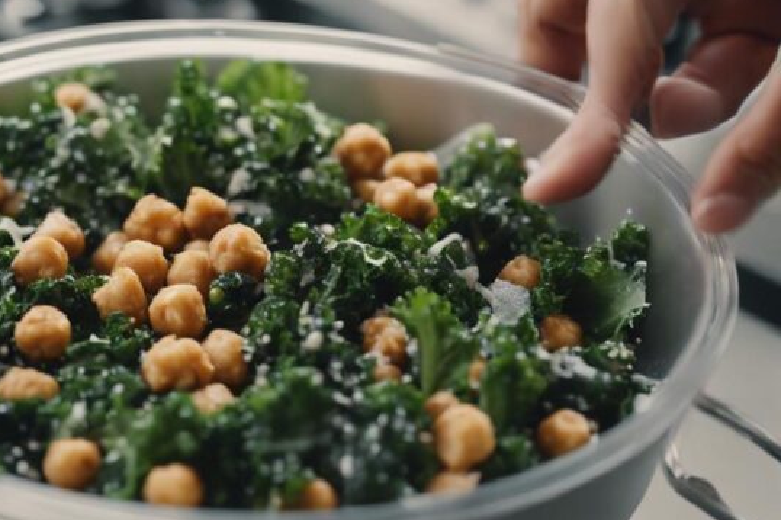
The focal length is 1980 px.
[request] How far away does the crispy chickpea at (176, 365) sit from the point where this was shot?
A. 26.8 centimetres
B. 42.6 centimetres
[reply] B
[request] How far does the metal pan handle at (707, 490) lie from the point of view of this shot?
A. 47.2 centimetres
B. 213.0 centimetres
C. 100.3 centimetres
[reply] A
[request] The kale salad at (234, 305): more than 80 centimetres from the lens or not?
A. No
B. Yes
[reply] A
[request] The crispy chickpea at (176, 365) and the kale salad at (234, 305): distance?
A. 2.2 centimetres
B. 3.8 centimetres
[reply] B
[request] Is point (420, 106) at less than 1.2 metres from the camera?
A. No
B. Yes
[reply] B
